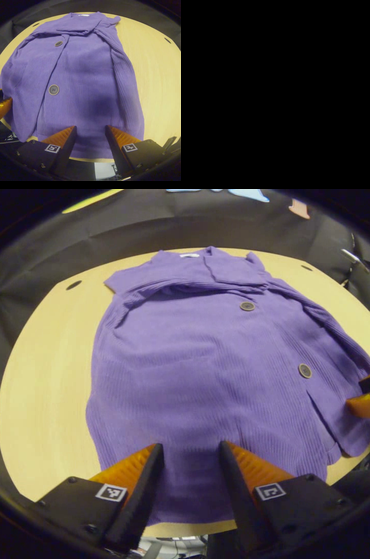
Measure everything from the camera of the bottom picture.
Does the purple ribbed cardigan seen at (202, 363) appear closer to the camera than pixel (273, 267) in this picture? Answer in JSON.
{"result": true}
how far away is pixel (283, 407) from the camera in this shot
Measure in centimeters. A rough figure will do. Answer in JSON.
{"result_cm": 16}
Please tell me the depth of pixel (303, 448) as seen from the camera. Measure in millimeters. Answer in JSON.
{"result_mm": 134}
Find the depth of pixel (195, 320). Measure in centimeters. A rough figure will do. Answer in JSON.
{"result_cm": 23}
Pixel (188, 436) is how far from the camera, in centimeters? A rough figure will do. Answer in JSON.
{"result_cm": 15}
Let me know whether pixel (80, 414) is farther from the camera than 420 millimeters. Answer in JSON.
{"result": false}
